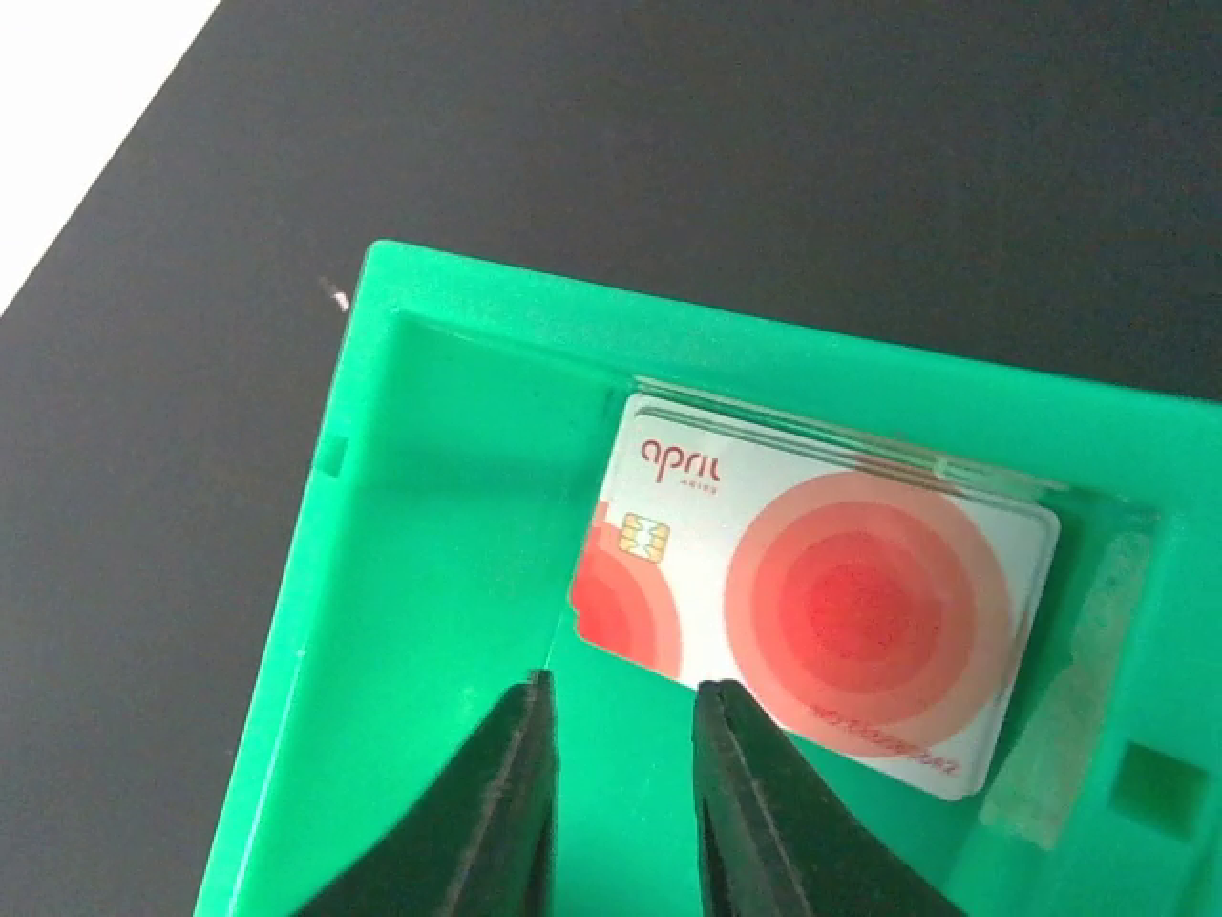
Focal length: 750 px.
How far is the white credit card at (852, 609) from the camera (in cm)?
15.3
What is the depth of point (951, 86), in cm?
15.6
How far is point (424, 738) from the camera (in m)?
0.15
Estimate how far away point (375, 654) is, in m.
0.13
